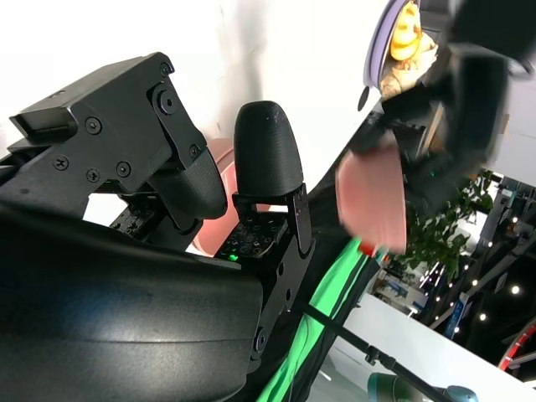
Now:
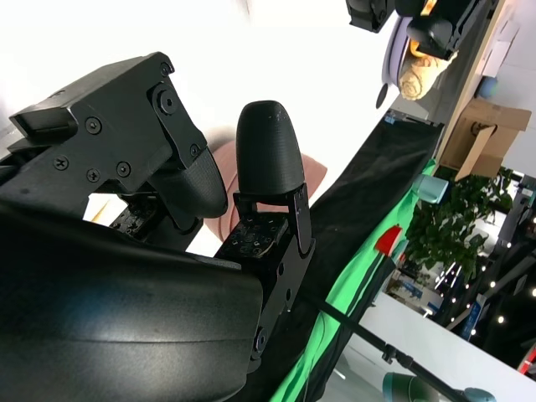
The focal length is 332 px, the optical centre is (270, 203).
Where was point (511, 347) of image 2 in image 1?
[492, 343]
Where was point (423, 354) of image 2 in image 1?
[405, 354]
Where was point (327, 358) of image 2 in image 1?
[312, 361]
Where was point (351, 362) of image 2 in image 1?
[337, 363]
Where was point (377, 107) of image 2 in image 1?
[358, 110]
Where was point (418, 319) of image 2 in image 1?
[402, 319]
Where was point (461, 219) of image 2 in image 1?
[444, 219]
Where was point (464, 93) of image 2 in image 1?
hidden
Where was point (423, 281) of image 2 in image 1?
[408, 281]
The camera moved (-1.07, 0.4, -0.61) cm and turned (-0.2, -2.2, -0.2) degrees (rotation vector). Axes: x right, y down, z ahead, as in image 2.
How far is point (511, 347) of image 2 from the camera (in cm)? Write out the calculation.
In image 1: (492, 343)
Lens distortion: small
With the camera's turn undone = (492, 343) rotated by (0.2, 2.2, 0.2) degrees = (510, 346)
Shift in x = 510 - 511 = -1 px, too small to triangulate
Estimated depth ≈ 437.4 cm
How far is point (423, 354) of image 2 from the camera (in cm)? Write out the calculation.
In image 1: (405, 354)
Lens distortion: small
With the camera's turn undone = (405, 354) rotated by (0.2, 2.2, 0.2) degrees = (419, 356)
Shift in x = 419 - 423 = -4 px, too small to triangulate
Estimated depth ≈ 161.6 cm
